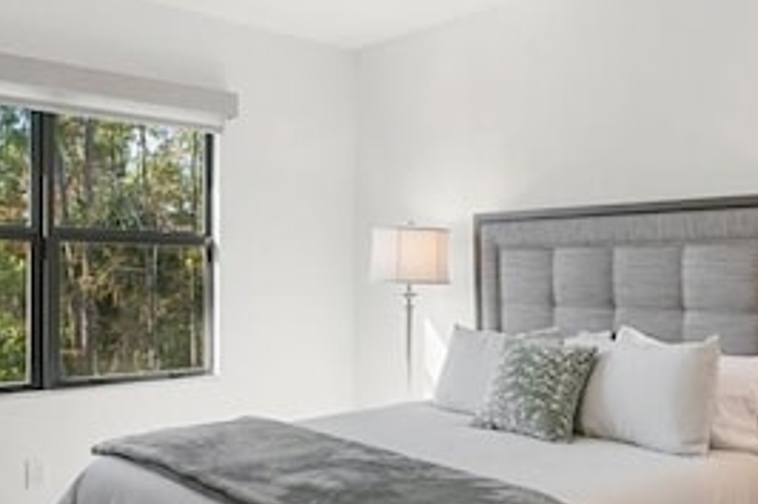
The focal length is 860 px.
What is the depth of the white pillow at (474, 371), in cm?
346.9
